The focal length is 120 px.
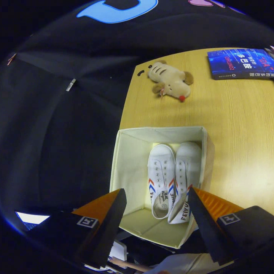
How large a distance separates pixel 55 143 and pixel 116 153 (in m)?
0.700

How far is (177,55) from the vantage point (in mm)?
469

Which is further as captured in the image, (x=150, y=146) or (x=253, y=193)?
(x=150, y=146)

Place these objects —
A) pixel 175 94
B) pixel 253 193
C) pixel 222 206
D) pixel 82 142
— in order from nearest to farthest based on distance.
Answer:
1. pixel 222 206
2. pixel 253 193
3. pixel 175 94
4. pixel 82 142

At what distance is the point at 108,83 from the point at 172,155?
2.894 feet

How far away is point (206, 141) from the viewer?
0.165 metres

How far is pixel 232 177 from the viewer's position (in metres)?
0.234

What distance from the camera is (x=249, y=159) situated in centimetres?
21.6

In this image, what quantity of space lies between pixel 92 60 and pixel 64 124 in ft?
1.769

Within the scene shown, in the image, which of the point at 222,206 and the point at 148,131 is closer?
the point at 222,206

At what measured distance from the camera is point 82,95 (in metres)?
0.861

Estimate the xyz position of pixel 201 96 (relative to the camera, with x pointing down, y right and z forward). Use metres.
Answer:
(-0.156, 0.205, 0.348)

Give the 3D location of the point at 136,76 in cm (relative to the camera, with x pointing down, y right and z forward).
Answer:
(-38.9, -1.7, 63.0)

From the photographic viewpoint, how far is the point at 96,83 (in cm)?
88.2

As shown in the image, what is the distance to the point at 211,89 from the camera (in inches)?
13.02

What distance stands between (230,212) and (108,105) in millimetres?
1061

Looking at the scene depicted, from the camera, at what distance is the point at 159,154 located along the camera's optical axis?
33.0 cm
